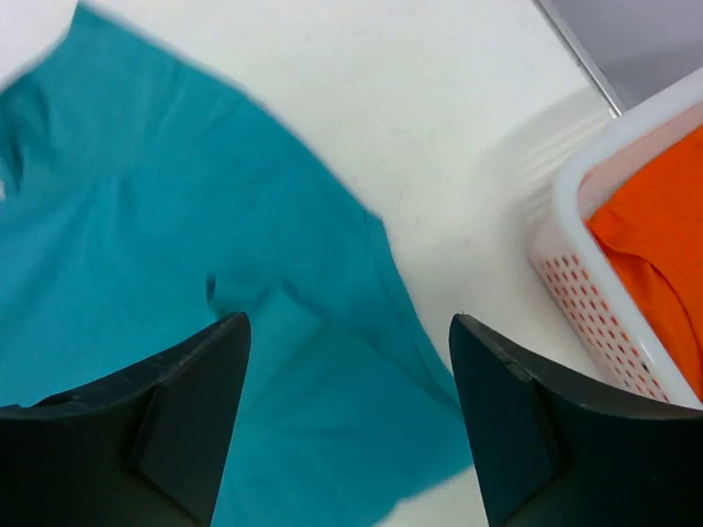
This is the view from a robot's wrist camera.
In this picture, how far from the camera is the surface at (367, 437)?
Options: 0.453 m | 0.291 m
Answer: 0.291 m
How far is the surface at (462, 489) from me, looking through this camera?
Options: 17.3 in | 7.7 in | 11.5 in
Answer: 11.5 in
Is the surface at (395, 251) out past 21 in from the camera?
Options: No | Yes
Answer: No
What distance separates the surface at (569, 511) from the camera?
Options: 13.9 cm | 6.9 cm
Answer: 6.9 cm
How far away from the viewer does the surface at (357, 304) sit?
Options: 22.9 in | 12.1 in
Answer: 12.1 in
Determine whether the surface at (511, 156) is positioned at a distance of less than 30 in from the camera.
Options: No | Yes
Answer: Yes
